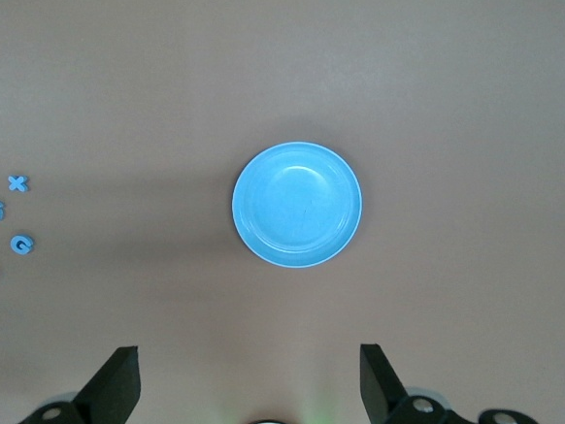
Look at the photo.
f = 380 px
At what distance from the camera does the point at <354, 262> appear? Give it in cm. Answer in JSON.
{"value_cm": 62.4}
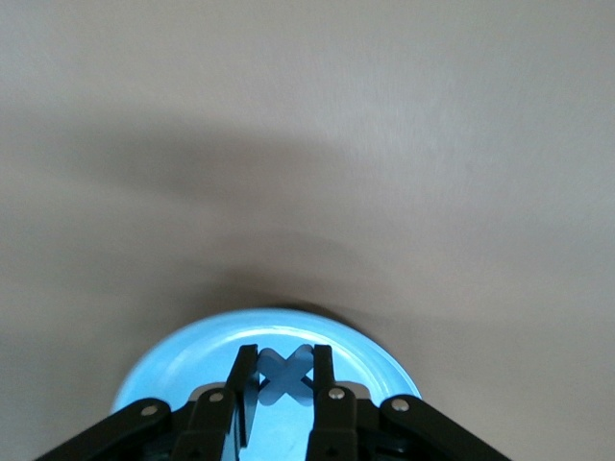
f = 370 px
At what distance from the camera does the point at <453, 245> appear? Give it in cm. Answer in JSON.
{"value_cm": 22.1}
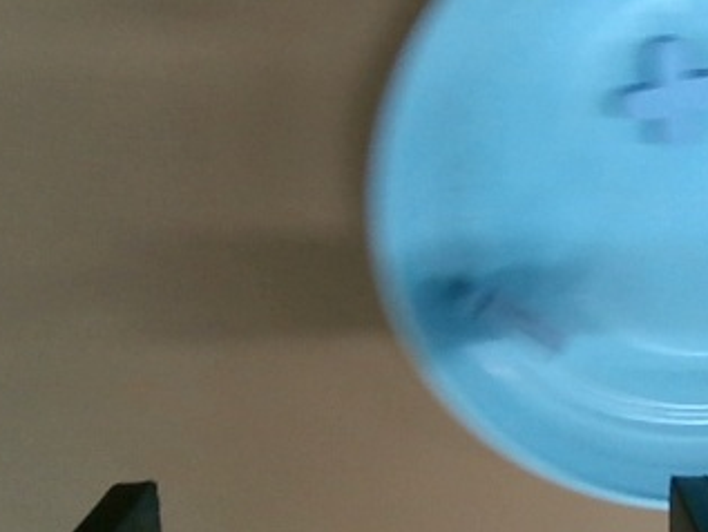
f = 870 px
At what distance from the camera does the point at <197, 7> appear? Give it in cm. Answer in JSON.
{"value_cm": 22.8}
